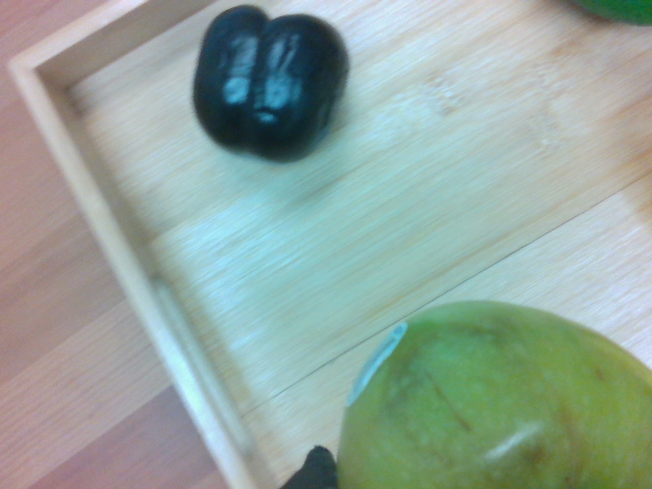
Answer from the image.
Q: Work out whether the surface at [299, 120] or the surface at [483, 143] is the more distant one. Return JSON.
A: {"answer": "surface at [483, 143]"}
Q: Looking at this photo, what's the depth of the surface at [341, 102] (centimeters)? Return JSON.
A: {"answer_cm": 24.8}
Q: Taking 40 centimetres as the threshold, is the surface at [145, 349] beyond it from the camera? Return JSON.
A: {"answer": false}
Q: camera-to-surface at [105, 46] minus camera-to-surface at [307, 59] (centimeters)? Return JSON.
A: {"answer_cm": 3.9}
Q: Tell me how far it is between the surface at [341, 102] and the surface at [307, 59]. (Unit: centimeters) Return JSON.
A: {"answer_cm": 4.5}
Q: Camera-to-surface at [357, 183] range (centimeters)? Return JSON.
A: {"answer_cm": 24.6}
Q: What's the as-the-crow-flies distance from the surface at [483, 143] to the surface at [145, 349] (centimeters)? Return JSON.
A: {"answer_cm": 16.0}
